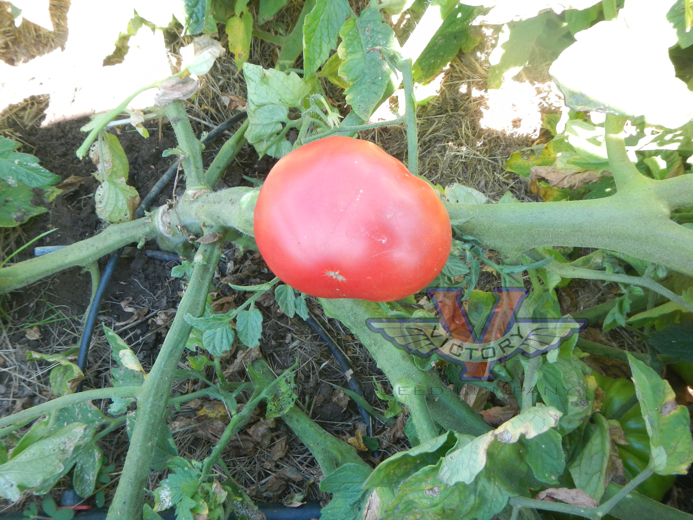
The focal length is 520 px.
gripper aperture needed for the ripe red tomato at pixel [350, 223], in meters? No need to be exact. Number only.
0.09

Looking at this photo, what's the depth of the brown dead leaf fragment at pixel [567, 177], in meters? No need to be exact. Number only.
0.35

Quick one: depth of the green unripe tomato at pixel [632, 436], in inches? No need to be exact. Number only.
13

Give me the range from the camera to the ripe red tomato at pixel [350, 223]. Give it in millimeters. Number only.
221

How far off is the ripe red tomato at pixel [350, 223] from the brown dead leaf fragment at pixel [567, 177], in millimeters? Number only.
205

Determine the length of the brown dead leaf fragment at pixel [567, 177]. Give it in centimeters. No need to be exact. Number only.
5

